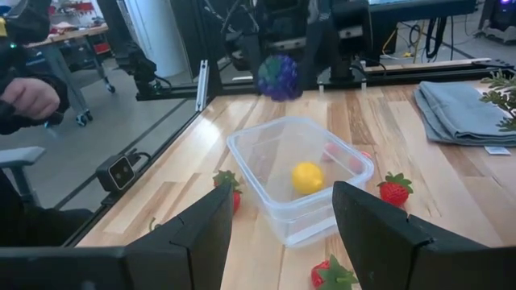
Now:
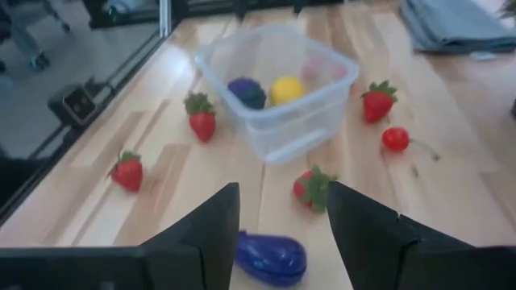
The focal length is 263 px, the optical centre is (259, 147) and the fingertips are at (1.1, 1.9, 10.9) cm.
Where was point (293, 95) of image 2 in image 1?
[314, 180]
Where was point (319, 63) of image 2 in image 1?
[338, 154]
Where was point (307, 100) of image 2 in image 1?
[325, 194]
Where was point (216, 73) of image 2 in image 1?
[244, 157]
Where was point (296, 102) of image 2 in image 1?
[315, 196]
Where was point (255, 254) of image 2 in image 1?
out of view
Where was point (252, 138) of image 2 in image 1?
[274, 223]
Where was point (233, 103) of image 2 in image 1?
[258, 190]
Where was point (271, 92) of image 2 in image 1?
[293, 175]
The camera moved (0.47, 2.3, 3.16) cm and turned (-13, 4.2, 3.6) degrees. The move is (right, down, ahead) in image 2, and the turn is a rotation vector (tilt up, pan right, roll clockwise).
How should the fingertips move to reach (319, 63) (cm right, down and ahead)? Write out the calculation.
Match in image 1: (338, 154)
Lens distortion: small
With the camera's turn undone = (338, 154) rotated by (13, -4.2, -3.6) degrees = (317, 90)
Shift in y = 90 - 63 = 27 px
Pixels from centre = 90 - 147 = -57 px
Depth = (focal length * move down - pixels from centre * move ahead) / shift = (263 * 2.3 - (-57) * 3.16) / 27 = (604.9 - (-180.12)) / 27 = 785.02 / 27 = 29.1 cm
Right of the camera = (x - centre x) * depth / focal length = (319 - 259) * 29.1 / 263 = 6.6 cm
Down from the camera = (y - centre y) * depth / focal length = (63 - 147) * 29.1 / 263 = -9.3 cm
From the fingertips = (right, down, depth) - fingertips = (6.6, -9.3, 29.1) - (1.1, 1.9, 10.9) = (5.5, -11.2, 18.2) cm
Between the fingers? no
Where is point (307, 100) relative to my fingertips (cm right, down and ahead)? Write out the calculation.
Match in image 1: (325, 194)
Lens distortion: small
With the camera's turn undone = (325, 194) rotated by (13, -4.2, -3.6) degrees = (305, 130)
Shift in y = 130 - 100 = 30 px
Pixels from centre = 130 - 147 = -17 px
Depth = (focal length * move down - pixels from centre * move ahead) / shift = (263 * 2.3 - (-17) * 3.16) / 30 = (604.9 - (-53.72)) / 30 = 658.62 / 30 = 22.0 cm
Right of the camera = (x - centre x) * depth / focal length = (307 - 259) * 22.0 / 263 = 4.0 cm
Down from the camera = (y - centre y) * depth / focal length = (100 - 147) * 22.0 / 263 = -3.9 cm
From the fingertips = (right, down, depth) - fingertips = (4.0, -3.9, 22.0) - (1.1, 1.9, 10.9) = (2.9, -5.8, 11.1) cm
Between the fingers? no
